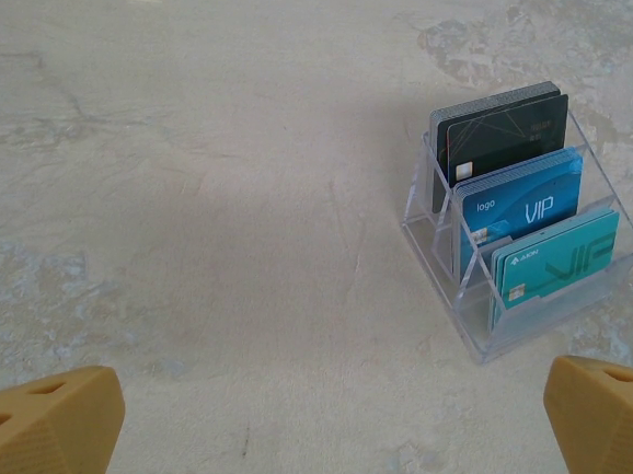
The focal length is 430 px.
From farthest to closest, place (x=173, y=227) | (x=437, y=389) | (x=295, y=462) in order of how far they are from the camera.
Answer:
(x=173, y=227) → (x=437, y=389) → (x=295, y=462)

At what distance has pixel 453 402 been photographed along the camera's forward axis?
0.755 ft

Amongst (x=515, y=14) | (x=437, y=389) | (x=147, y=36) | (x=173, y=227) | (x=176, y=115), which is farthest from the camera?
(x=515, y=14)

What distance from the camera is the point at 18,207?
24.5cm

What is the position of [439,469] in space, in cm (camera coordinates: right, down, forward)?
(6.2, 11.7, 21.5)

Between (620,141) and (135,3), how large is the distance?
1.309 feet

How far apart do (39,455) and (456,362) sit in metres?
0.211

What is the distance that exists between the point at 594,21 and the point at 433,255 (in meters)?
0.324

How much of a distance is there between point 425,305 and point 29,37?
0.327m

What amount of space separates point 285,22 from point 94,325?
26.4 centimetres

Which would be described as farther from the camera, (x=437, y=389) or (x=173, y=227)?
(x=173, y=227)

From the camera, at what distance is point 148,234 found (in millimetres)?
248

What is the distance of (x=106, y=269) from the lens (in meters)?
0.236

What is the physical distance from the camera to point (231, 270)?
0.246m

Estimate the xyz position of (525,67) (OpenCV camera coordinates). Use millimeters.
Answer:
(179, -145, 355)

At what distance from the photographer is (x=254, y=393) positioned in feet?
0.721

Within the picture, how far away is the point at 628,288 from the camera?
0.274m

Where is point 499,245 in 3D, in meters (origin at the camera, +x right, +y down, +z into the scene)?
(0.093, 0.004, 0.215)

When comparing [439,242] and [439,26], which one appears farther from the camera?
[439,26]

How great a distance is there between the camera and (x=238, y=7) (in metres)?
0.340

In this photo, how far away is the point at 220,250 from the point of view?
250 mm

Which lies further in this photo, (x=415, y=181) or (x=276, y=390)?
(x=415, y=181)

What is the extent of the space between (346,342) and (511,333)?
0.292 feet
